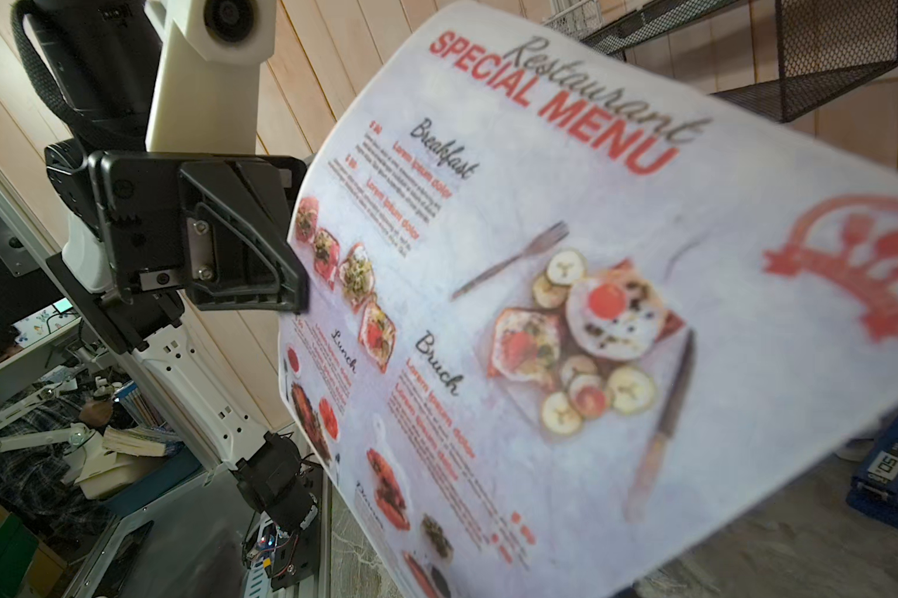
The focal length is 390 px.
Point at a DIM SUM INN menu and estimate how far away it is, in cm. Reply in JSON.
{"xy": [628, 295], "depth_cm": 7.1}
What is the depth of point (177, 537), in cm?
73.6
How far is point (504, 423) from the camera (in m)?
0.09
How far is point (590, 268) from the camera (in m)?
0.07
